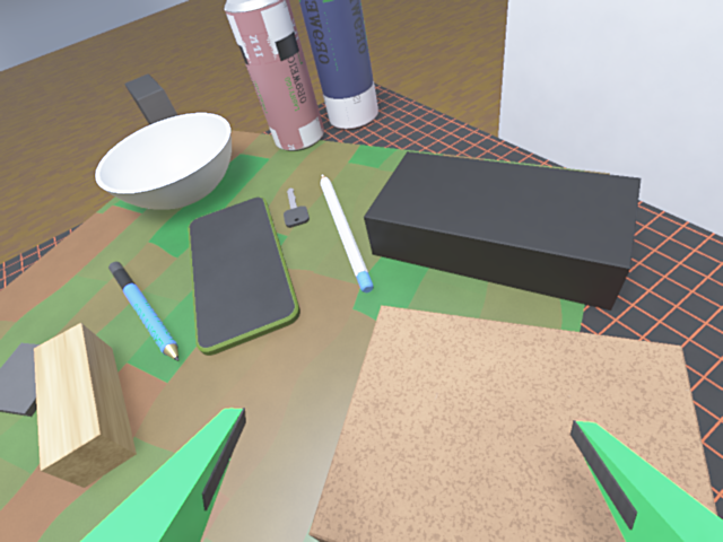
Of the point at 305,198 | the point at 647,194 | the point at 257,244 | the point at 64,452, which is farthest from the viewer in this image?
the point at 647,194

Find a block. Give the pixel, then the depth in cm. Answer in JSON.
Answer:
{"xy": [80, 408], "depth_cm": 22.2}

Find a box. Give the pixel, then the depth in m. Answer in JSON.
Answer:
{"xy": [499, 431], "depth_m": 0.150}

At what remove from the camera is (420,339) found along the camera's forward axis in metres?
0.181

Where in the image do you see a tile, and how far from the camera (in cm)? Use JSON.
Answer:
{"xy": [19, 382], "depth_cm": 27.6}

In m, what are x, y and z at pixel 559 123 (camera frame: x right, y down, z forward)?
(0.296, -0.220, 0.614)

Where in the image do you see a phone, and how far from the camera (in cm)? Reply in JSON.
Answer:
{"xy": [238, 277], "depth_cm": 30.2}

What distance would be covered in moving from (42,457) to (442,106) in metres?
1.820

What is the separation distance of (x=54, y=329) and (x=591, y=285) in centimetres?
37.4

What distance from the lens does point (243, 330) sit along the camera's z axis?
0.268m

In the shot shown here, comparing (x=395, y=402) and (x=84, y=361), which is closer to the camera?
(x=395, y=402)

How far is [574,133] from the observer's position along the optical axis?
23.73 inches

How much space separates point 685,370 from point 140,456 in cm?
26.6

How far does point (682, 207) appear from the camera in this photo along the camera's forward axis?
53.0 centimetres

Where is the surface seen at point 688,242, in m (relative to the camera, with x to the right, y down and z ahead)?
(0.209, -0.018, 0.262)

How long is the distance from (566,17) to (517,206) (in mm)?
422

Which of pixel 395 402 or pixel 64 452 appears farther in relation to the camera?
pixel 64 452

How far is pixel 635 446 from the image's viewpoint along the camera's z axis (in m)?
0.139

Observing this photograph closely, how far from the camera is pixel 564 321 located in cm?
24.0

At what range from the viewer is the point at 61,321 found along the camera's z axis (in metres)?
0.317

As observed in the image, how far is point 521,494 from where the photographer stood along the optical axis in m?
0.136

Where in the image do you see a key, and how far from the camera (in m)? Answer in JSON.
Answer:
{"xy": [295, 212], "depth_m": 0.348}

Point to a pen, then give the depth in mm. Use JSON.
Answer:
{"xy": [145, 311], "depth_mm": 294}
